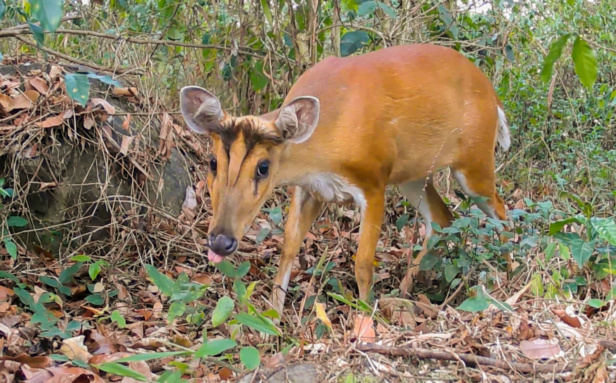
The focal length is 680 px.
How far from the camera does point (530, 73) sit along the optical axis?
25.3ft

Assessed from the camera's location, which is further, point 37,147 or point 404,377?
point 37,147

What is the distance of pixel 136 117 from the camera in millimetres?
5332

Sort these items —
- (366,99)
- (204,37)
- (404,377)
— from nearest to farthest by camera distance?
(404,377) → (366,99) → (204,37)

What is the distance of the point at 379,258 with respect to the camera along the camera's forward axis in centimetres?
536

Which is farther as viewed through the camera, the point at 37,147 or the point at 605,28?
the point at 605,28

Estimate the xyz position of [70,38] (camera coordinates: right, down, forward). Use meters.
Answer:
(-2.44, -1.57, 6.98)

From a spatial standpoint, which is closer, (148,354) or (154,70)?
(148,354)

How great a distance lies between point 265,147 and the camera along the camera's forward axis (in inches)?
151

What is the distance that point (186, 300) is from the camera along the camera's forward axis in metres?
2.97

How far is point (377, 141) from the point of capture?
14.6ft

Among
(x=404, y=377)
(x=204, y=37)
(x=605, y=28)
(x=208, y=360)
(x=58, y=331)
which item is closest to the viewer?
(x=404, y=377)

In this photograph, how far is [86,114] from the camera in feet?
15.6

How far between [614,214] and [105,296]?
3.62 meters

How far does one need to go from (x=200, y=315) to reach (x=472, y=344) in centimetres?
136

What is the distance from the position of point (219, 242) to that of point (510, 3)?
337 cm

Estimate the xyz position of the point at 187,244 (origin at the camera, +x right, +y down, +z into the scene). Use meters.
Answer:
(-0.90, 0.40, 5.12)

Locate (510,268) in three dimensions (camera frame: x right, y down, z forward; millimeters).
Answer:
(1255, 476, 4207)

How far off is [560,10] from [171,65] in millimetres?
4871

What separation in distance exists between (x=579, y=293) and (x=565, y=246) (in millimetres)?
272

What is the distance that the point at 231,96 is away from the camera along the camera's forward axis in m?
6.17

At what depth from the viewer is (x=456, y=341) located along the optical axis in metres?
2.57

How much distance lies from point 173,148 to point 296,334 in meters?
3.06
